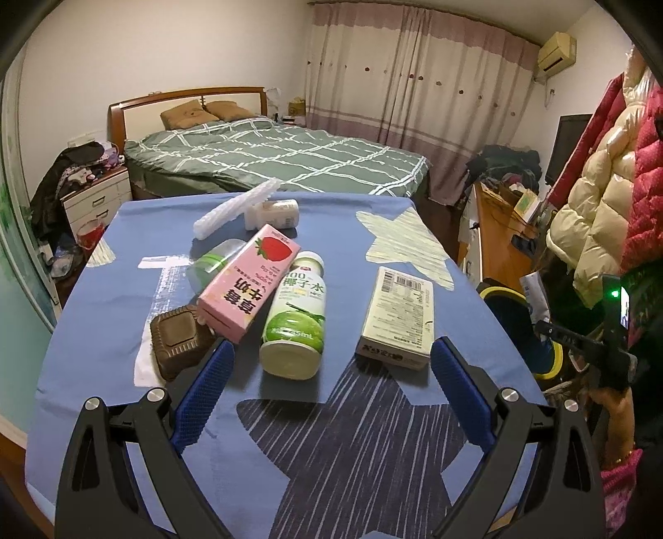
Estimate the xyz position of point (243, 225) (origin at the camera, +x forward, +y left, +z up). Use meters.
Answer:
(0.402, 0.141, 0.079)

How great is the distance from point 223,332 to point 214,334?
0.016 m

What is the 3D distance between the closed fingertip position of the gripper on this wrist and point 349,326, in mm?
149

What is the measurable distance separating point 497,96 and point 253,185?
287.0cm

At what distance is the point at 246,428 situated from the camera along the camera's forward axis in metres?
0.173

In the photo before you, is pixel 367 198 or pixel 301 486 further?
pixel 367 198

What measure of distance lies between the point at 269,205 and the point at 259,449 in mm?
327

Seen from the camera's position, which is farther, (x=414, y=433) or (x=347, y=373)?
(x=347, y=373)

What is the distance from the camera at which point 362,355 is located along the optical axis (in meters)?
0.247

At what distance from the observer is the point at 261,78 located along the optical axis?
234.6 centimetres

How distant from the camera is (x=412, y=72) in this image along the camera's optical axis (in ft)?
7.055

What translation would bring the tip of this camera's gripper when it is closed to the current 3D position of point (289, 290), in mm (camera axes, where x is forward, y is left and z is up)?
(99, 36, 19)

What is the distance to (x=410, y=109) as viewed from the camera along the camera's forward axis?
2422mm

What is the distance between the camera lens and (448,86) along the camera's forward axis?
2055mm

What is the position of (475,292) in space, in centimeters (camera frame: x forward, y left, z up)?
(35.4, -23.1, -3.1)

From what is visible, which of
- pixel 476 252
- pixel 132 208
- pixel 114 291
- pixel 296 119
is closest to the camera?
pixel 114 291

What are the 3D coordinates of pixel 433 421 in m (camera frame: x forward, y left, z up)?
(0.195, -0.098, -0.138)

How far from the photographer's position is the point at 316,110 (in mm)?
2906

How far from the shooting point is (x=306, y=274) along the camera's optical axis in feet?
0.838

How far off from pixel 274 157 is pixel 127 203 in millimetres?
1115

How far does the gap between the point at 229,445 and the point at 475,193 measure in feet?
6.466

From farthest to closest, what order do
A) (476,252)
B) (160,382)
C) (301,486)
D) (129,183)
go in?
1. (129,183)
2. (476,252)
3. (160,382)
4. (301,486)

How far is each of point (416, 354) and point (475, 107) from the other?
307.6 centimetres

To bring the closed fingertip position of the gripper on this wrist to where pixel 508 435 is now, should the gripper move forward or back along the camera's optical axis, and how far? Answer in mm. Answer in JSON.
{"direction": "back", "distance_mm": 84}

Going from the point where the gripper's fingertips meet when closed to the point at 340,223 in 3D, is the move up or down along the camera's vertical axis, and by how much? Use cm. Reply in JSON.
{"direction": "up", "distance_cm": 12.3}

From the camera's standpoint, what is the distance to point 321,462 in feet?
0.524

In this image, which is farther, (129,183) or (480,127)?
(480,127)
